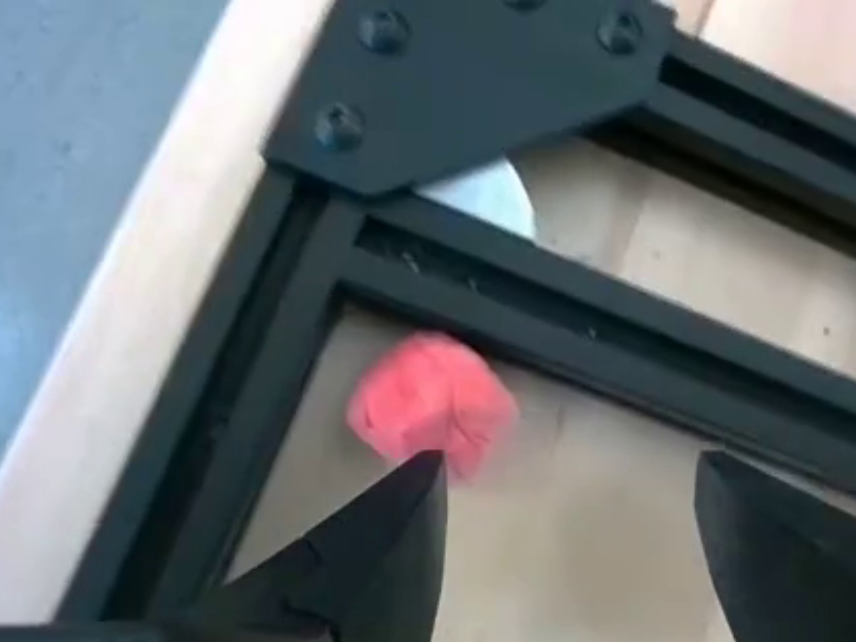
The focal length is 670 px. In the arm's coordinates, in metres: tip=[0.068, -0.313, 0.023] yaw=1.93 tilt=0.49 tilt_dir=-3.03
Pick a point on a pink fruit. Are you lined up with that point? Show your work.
Pink fruit: at (428, 405)
Going straight down, the gripper lands at: (557, 475)
Error right in the image ≈ -0.027 m
Error up in the image ≈ 0.012 m
Image right, in the arm's axes = (cos(yaw), sin(yaw)) = (cos(1.93), sin(1.93)) = (-0.352, 0.936)
Image up, in the arm's axes = (-sin(yaw), cos(yaw)) = (-0.936, -0.352)
Move = error right × image right + error up × image up = -0.027 × (-0.352, 0.936) + 0.012 × (-0.936, -0.352) = (-0.002, -0.029) m
Target = tip + move = (0.068, -0.313) + (-0.002, -0.029) = (0.066, -0.342) m
Distance to move = √((-0.002)² + (-0.029)²) = 0.029 m
Lined up (within 0.02 m)? 0.029 ≥ 0.02, so no
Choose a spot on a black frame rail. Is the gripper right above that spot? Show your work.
Black frame rail: at (550, 287)
Going straight down, the gripper lands at: (557, 475)
Error right in the image ≈ -0.005 m
Error up in the image ≈ 0.036 m
Image right, in the arm's axes = (cos(yaw), sin(yaw)) = (cos(1.93), sin(1.93)) = (-0.352, 0.936)
Image up, in the arm's axes = (-sin(yaw), cos(yaw)) = (-0.936, -0.352)
Move = error right × image right + error up × image up = -0.005 × (-0.352, 0.936) + 0.036 × (-0.936, -0.352) = (-0.032, -0.017) m
Target = tip + move = (0.068, -0.313) + (-0.032, -0.017) = (0.036, -0.330) m
Distance to move = √((-0.032)² + (-0.017)²) = 0.036 m
Lined up (within 0.02 m)? 0.036 ≥ 0.02, so no
